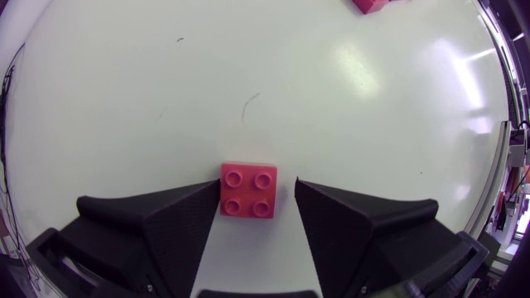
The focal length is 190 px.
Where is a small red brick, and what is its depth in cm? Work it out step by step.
Location: (249, 190)
Opposite edges: (220, 188), (275, 192)
Size in pixels = √((275 − 220)² + (192 − 188)²) = 55 px
Physical size ≈ 3.3 cm
Depth = focal length × physical size ÷ size in pixels = 190 × 3.3 ÷ 55 = 11.4 cm
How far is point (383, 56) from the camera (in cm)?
12.7
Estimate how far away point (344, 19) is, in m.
0.13
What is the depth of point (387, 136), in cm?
12.3
